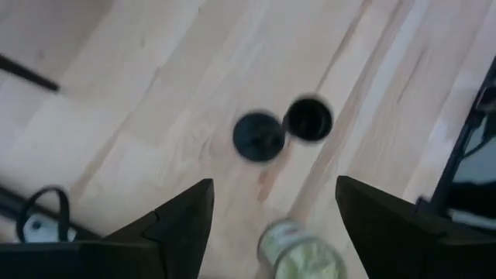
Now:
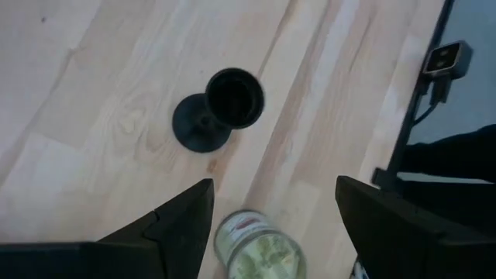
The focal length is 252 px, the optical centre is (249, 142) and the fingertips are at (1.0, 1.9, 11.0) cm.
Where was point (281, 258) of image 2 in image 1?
[323, 267]
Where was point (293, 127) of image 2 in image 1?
[340, 148]
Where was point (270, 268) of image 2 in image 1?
[312, 274]
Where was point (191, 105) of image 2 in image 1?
[252, 122]
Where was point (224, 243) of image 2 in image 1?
[269, 247]
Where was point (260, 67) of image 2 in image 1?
[314, 92]
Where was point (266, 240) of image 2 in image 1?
[309, 248]
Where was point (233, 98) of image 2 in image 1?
[303, 118]
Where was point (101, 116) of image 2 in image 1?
[175, 124]
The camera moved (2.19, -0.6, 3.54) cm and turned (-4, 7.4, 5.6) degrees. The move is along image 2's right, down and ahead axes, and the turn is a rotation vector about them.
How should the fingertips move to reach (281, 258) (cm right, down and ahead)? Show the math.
Same point in image 1: (323, 267)
Lens distortion: small
With the camera's turn undone = (323, 267) rotated by (4, -7.4, -5.6) degrees = (297, 237)
Disparity in y = 237 - 258 = -21 px
Pixels from centre = 237 - 142 = 95 px
Depth = (focal length * move down - pixels from centre * move ahead) / disparity = (252 * (-0.6) - 95 * 3.54) / (-21) = (-151.2 - 336.3) / (-21) = -487.5 / (-21) = 23.2 cm
Right of the camera = (x - centre x) * depth / focal length = (281 - 249) * 23.2 / 252 = 2.9 cm
Down from the camera = (y - centre y) * depth / focal length = (258 - 142) * 23.2 / 252 = 10.7 cm
From the fingertips = (right, down, depth) - fingertips = (2.9, 10.7, 23.2) - (1.0, 1.9, 11.0) = (1.9, 8.8, 12.2) cm
Is that point where the fingertips would close? no
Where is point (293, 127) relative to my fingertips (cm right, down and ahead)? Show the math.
Same point in image 1: (340, 148)
Lens distortion: small, but the parallax is too slight for a reliable depth
Depth: about 32.5 cm
Right of the camera = (x - centre x) * depth / focal length = (293 - 249) * 32.5 / 252 = 5.7 cm
Down from the camera = (y - centre y) * depth / focal length = (127 - 142) * 32.5 / 252 = -1.9 cm
From the fingertips = (right, down, depth) - fingertips = (5.7, -1.9, 32.5) - (1.0, 1.9, 11.0) = (4.7, -3.8, 21.5) cm
Is that point where the fingertips would close? no
